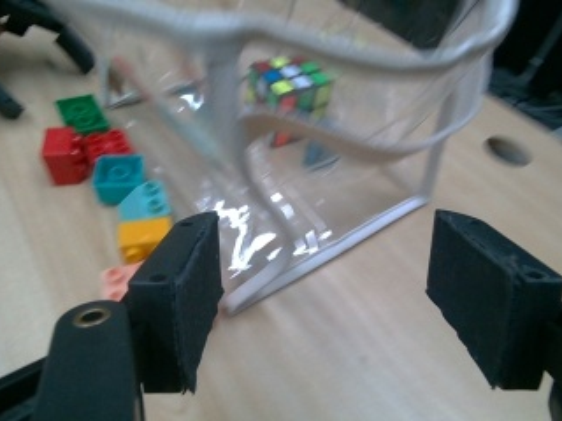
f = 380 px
Were the blue block at [118, 178] swapped with the colour cube at [288, 83], would the blue block at [118, 178] move toward the left side of the frame?

no

If this photo were printed on thin paper and viewed through the back against a light, would the blue block at [118, 178] appear to the right or left of the colour cube at [288, 83]?

right

If you pan a magnifier downward starting at the photo's top edge, which of the colour cube at [288, 83] or the blue block at [118, 178] does it pass over first?

the colour cube

